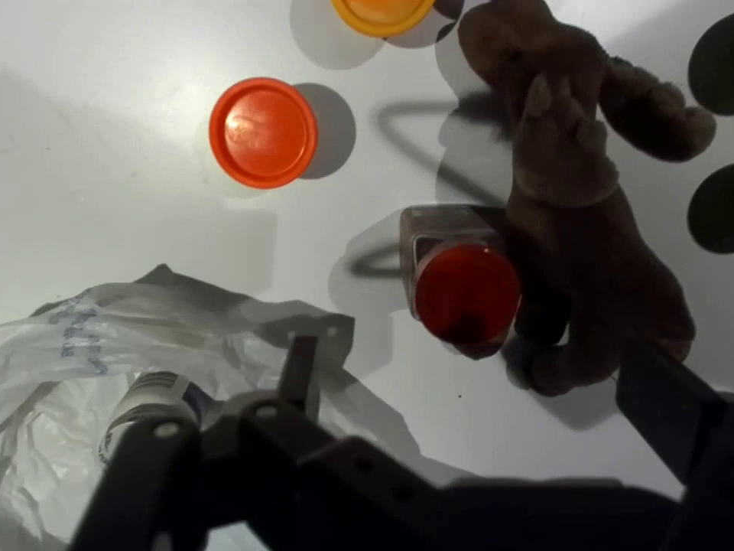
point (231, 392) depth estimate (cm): 28.8
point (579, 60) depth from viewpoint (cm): 24.6
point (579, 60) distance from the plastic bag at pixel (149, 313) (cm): 23.5
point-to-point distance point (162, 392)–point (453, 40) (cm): 24.6
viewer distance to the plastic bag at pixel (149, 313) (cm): 28.2
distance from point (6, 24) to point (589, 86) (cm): 30.1
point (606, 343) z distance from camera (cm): 27.3
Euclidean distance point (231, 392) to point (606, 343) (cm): 18.9
